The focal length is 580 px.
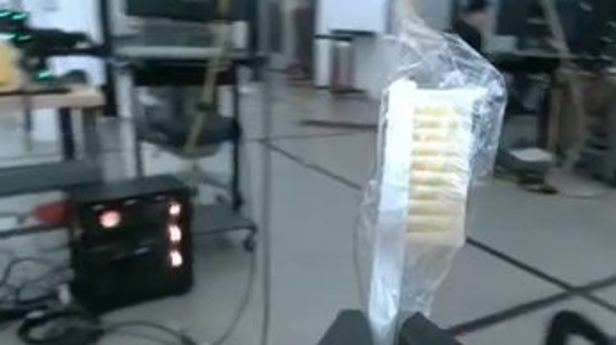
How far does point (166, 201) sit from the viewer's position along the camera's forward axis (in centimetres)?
239.1

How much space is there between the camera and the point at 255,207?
3.380 meters

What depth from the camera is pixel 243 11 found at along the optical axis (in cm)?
272.4

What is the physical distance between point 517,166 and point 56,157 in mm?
3224

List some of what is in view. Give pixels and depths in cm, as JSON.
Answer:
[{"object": "wrapped toothbrush", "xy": [426, 171], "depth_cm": 10.2}]

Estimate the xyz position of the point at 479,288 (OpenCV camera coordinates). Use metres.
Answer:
(0.808, 0.548, 2.642)

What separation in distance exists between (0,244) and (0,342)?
763mm

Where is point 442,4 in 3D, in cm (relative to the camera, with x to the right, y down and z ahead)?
(119.5, -147.5, 522.8)

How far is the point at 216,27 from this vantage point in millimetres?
2728

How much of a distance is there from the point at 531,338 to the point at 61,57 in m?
2.309

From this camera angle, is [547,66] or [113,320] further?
[547,66]

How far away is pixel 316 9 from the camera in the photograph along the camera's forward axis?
19.581ft

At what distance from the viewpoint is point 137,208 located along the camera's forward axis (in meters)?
2.339

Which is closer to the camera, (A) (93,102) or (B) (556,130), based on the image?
(A) (93,102)

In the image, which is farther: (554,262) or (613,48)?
(613,48)

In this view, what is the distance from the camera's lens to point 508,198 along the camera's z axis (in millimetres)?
4021

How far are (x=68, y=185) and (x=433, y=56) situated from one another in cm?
244.1

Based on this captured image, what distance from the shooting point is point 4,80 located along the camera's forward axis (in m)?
2.304
